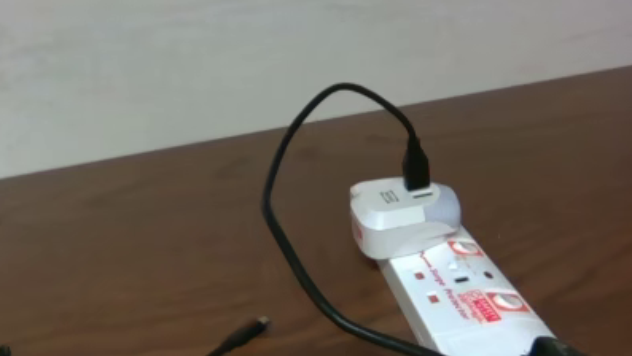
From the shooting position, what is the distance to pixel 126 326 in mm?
346

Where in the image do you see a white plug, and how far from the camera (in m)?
[394,213], 0.340 m

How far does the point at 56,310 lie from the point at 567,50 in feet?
2.041

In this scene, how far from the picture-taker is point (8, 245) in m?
0.451

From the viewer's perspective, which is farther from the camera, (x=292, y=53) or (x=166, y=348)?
(x=292, y=53)

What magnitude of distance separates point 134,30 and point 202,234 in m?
0.245

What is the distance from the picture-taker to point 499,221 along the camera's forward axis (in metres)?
0.419

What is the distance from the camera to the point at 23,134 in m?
0.556

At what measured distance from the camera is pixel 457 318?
0.961 ft

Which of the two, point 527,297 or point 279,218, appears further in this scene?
point 279,218

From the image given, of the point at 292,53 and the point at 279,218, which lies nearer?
the point at 279,218

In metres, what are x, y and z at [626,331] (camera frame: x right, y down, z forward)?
(0.176, 0.089, 0.314)

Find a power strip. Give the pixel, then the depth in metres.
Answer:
(459, 307), 0.300 metres

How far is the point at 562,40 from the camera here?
65.0 centimetres

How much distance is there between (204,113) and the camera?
591mm

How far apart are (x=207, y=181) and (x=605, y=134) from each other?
1.268 ft

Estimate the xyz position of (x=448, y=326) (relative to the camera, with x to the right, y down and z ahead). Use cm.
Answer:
(7.1, 8.2, 28.9)

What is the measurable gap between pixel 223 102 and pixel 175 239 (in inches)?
8.21

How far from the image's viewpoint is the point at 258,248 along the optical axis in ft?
1.352
